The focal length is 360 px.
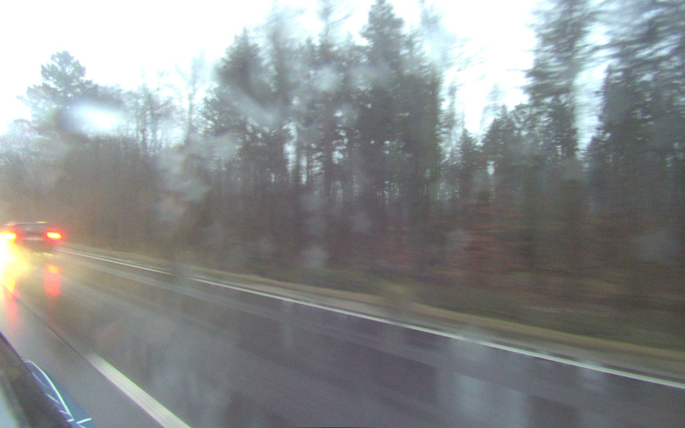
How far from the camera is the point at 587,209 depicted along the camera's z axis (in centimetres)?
1403

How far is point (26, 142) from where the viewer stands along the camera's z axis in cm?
5363

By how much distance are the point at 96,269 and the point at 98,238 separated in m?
29.7

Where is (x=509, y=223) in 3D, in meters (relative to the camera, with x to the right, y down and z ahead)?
(8.37, 0.53, 17.29)

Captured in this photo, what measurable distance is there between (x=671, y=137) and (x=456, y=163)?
2607cm

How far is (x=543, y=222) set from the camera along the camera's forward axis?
17.5 m

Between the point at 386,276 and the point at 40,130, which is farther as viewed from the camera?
the point at 40,130

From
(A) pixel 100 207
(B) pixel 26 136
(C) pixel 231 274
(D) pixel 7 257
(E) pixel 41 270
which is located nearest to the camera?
(E) pixel 41 270

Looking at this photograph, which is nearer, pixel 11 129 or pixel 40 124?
pixel 11 129

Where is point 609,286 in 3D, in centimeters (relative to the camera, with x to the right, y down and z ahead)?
(1443, 377, 1884)

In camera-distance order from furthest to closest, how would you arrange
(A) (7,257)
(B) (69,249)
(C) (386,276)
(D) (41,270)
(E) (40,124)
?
1. (E) (40,124)
2. (C) (386,276)
3. (B) (69,249)
4. (A) (7,257)
5. (D) (41,270)

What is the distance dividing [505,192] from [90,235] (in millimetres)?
40115

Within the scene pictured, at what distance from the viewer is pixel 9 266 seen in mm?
12141

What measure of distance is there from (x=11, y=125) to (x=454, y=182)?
68739 millimetres

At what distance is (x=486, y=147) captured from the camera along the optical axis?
16.4 meters

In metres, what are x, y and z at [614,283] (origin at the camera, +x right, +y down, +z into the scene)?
(15.05, 3.75, 19.32)

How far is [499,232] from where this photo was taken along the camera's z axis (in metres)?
17.4

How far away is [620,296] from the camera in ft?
49.8

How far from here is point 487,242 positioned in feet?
57.1

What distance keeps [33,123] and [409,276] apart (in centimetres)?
6678

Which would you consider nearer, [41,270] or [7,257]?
[41,270]

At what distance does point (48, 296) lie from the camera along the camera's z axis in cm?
1328

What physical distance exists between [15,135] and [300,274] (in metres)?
61.1
